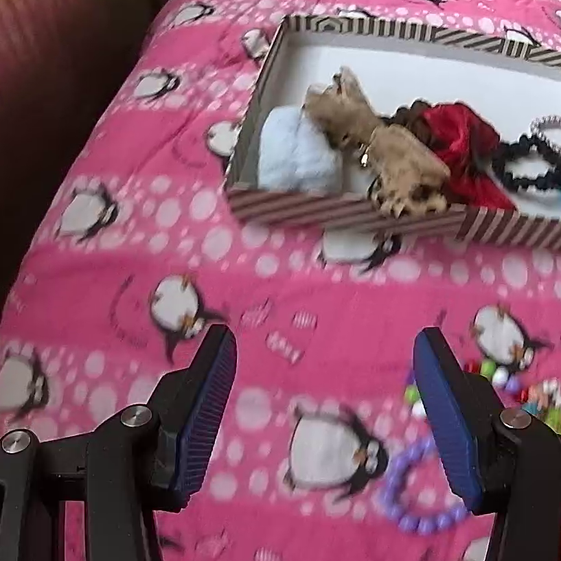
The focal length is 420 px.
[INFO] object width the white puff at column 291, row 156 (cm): 5.0
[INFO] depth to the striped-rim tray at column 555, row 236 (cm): 24.6
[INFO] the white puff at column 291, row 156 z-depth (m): 0.245
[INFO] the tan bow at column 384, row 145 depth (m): 0.247
